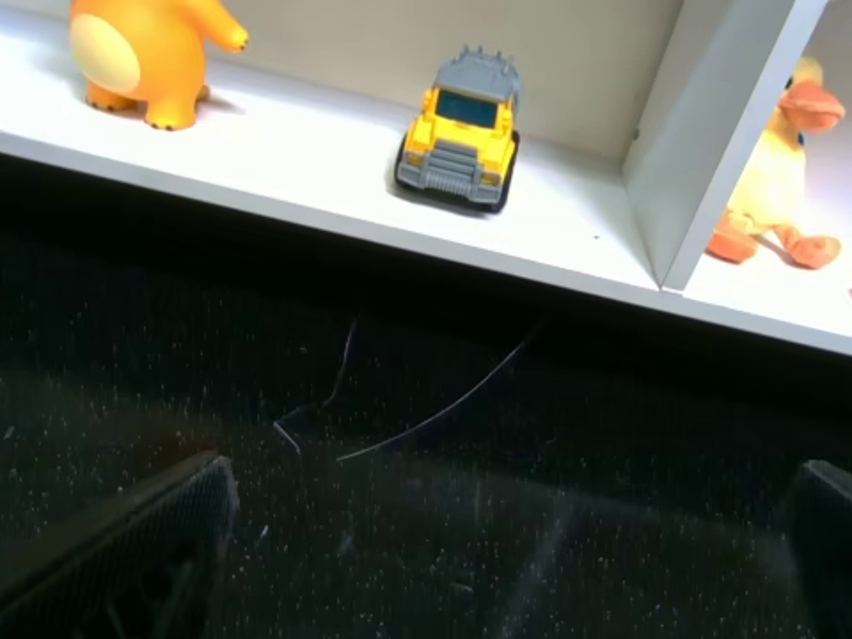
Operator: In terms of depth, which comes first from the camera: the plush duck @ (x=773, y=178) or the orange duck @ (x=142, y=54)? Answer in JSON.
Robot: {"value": "orange duck"}
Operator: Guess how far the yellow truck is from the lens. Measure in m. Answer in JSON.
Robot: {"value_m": 0.293}
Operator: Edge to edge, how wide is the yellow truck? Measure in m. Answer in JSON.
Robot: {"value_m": 0.053}
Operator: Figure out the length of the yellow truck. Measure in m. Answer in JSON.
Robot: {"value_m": 0.076}
